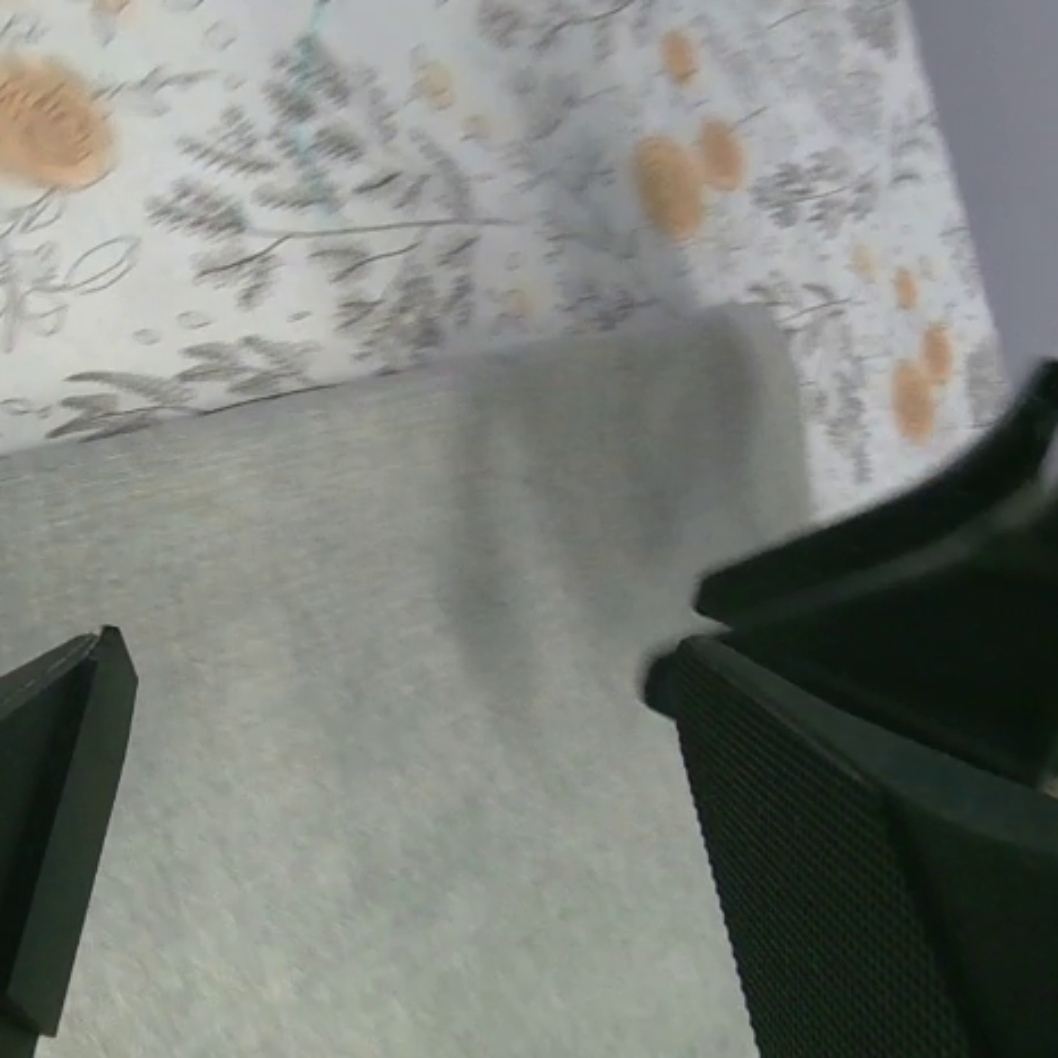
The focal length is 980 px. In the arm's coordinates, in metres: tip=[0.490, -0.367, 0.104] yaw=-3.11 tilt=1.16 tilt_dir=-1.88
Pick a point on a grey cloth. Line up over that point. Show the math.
Grey cloth: pixel (387, 559)
Going straight down, the gripper lands at: (158, 659)
Error right in the picture: about 0.061 m
Error up in the picture: about 0.028 m
Picture right, in the arm's axes = (cos(yaw), sin(yaw)) = (cos(-3.11), sin(-3.11)) = (-1.000, -0.032)
Picture up, in the arm's axes = (-sin(yaw), cos(yaw)) = (0.032, -1.000)
Move = error right * picture right + error up * picture up = 0.061 * (-1.000, -0.032) + 0.028 * (0.032, -1.000) = (-0.060, -0.030) m
Target = tip + move = (0.490, -0.367) + (-0.060, -0.030) = (0.430, -0.397) m
Distance to move = sqrt((-0.060)^2 + (-0.030)^2) = 0.067 m
Lined up already (within 0.02 m)? 0.067 >= 0.02, so no
